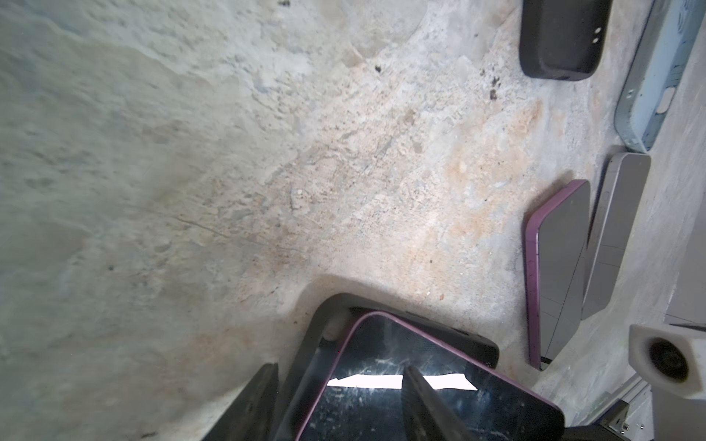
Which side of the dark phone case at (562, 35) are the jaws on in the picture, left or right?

Left

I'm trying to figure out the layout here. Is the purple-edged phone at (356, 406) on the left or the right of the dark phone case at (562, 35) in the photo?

Left

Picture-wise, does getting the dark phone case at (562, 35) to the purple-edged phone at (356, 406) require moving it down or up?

Down

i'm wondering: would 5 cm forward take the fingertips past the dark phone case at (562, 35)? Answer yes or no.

No

